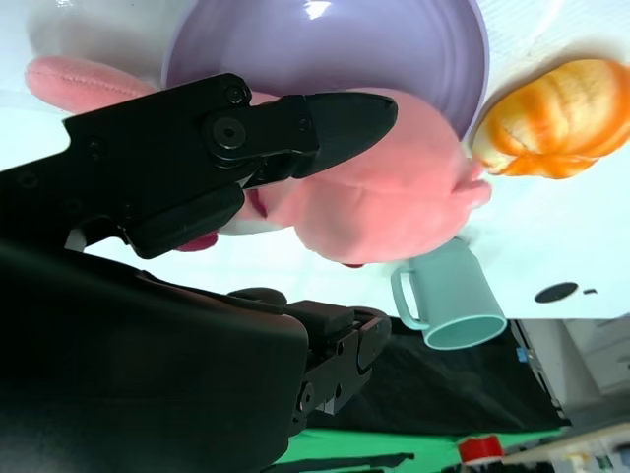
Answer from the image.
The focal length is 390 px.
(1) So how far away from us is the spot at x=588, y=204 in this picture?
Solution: About 0.392 m.
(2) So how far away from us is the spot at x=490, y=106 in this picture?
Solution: About 0.283 m.
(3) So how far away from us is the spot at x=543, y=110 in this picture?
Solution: About 0.253 m.
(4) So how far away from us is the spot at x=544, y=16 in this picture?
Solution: About 0.235 m.
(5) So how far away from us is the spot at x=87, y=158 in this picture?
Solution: About 0.070 m.
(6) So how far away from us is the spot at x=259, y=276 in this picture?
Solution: About 0.422 m.
